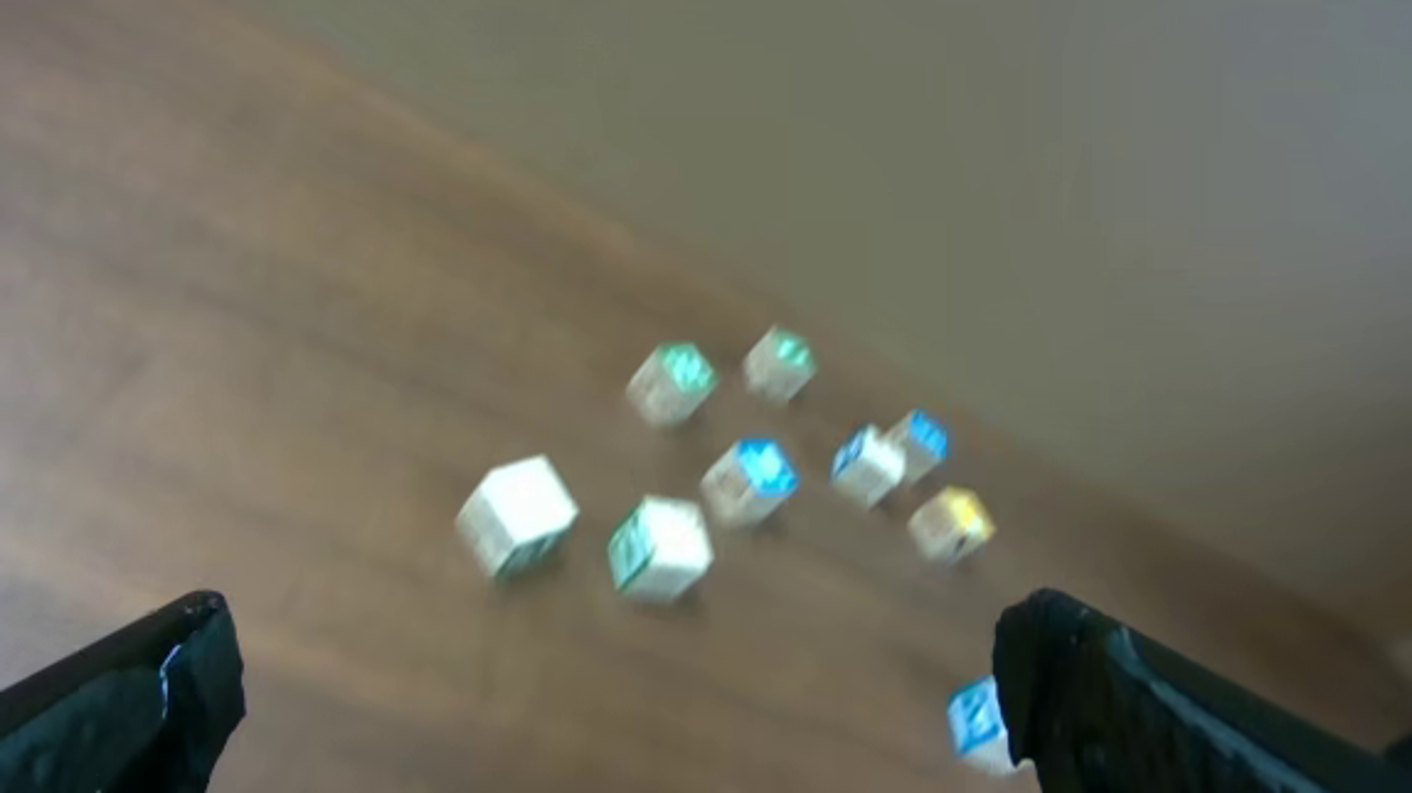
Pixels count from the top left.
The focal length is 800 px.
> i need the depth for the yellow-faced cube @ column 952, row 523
Around 488 mm.
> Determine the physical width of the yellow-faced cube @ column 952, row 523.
About 48 mm across.
